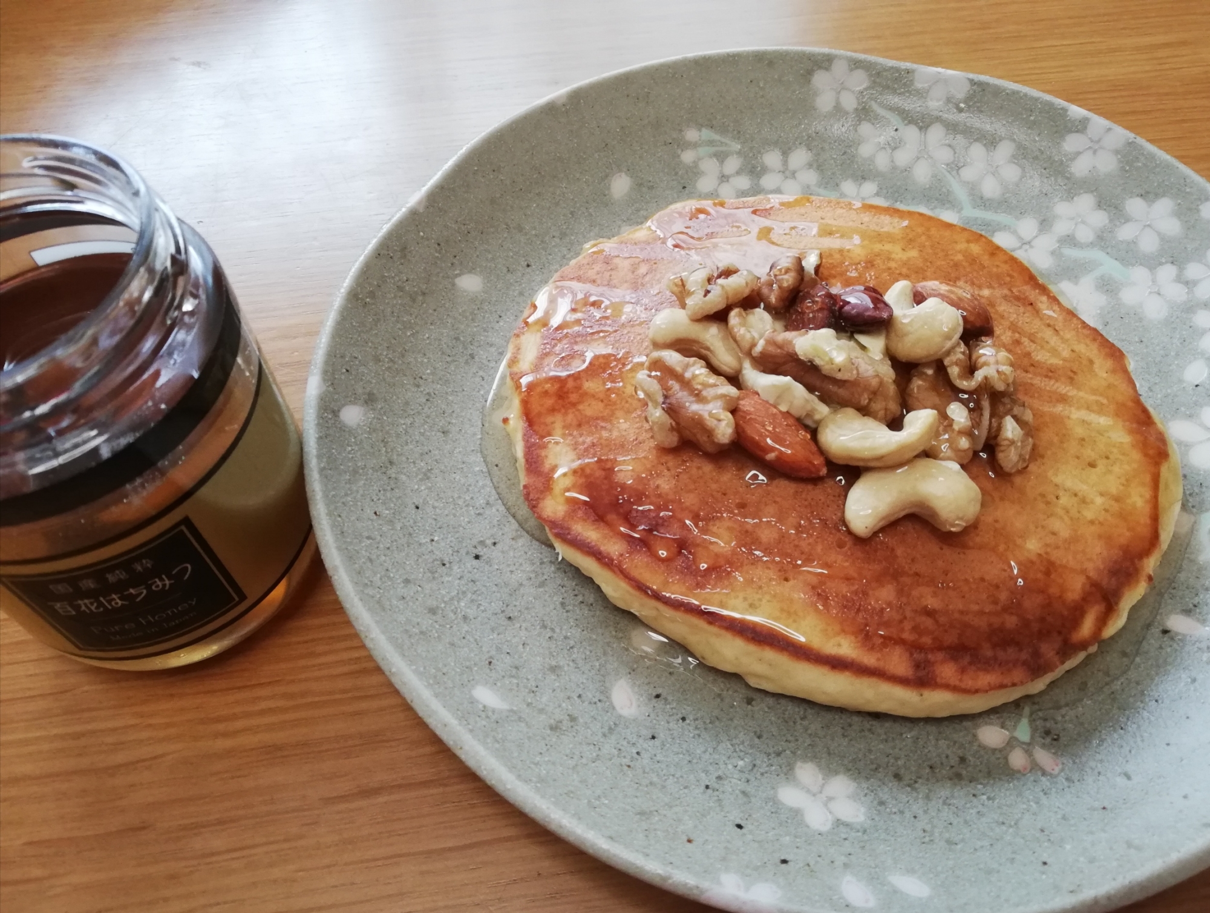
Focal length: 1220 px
What is the longest measurement of the walnut half located at (x=825, y=383)?
a. 4 cm b. 3 cm
b.
How broad is the golden brown pancake located at (x=791, y=532)?
a. 22 cm b. 12 cm
b.
How long is the nut pile located at (x=838, y=385) in reality?
a. 11 cm b. 18 cm c. 7 cm d. 28 cm
c.
